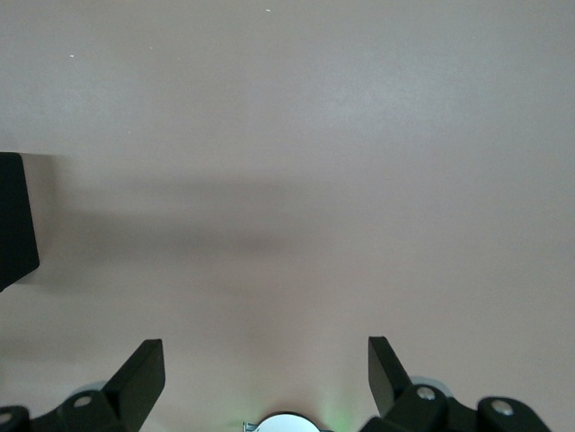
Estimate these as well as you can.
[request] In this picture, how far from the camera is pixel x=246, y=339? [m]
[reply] 0.675 meters
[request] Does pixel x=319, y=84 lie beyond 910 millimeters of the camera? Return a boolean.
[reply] False
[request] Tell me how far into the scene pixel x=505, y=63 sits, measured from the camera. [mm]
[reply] 524 millimeters
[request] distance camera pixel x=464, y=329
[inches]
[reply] 24.9 inches
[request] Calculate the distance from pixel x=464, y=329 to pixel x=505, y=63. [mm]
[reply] 453 millimeters
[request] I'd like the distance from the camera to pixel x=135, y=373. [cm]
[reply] 12.2 centimeters
